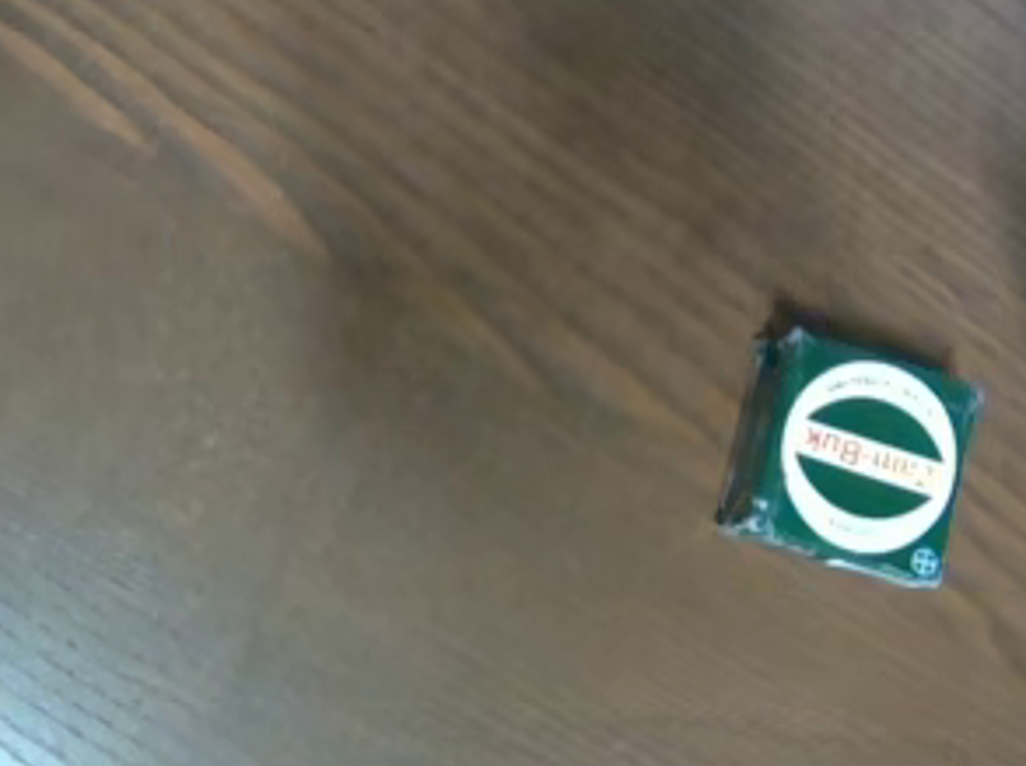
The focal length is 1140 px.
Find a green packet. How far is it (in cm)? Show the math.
Location: (852, 442)
Opposite edges: (739, 426), (958, 486)
Size in pixels = sqrt((958 - 739)^2 + (486 - 426)^2) = 227 px
Actual size ≈ 6.5 cm
Depth = focal length * actual size / size in pixels = 1140 * 6.5 / 227 = 32.6 cm
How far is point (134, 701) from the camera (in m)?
0.322
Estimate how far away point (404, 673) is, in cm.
33.4
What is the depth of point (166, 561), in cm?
32.7
